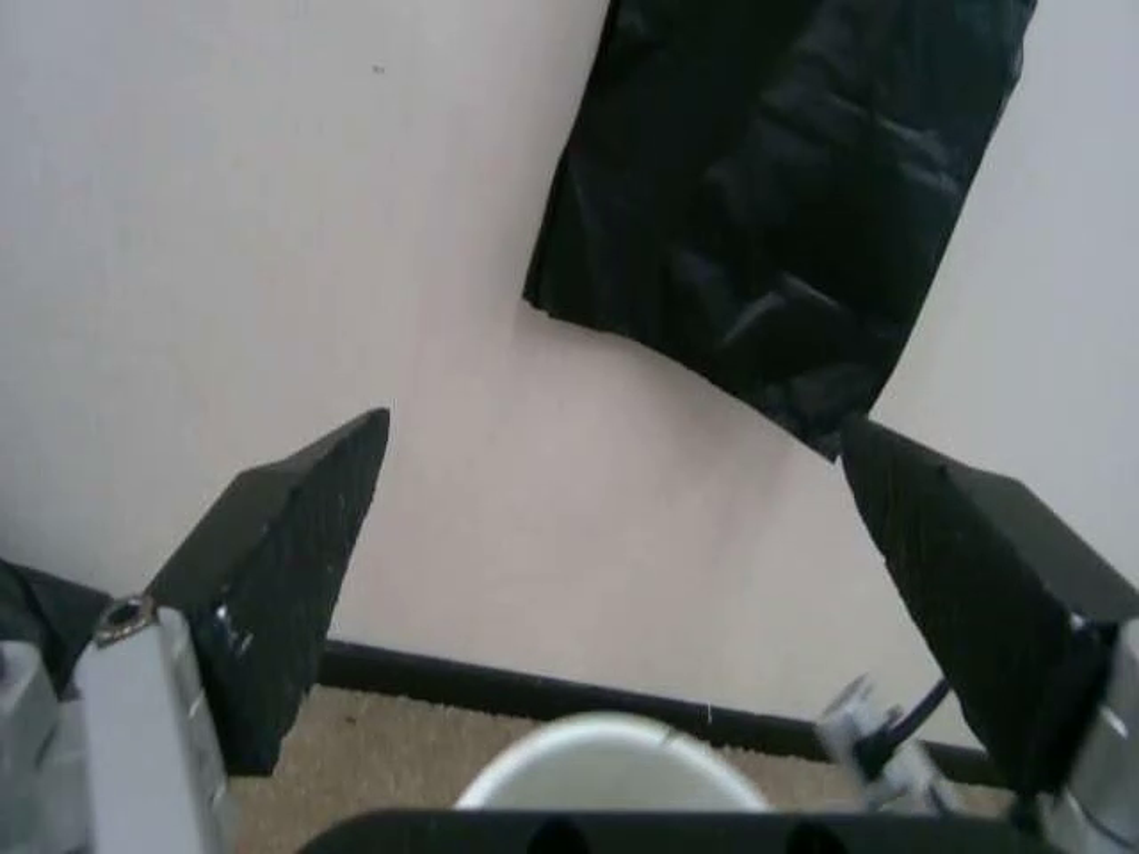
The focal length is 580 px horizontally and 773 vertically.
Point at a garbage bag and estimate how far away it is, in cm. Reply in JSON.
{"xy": [766, 173], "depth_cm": 43.6}
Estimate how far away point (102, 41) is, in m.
0.380
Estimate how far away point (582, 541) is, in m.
0.622
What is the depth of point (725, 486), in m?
0.618
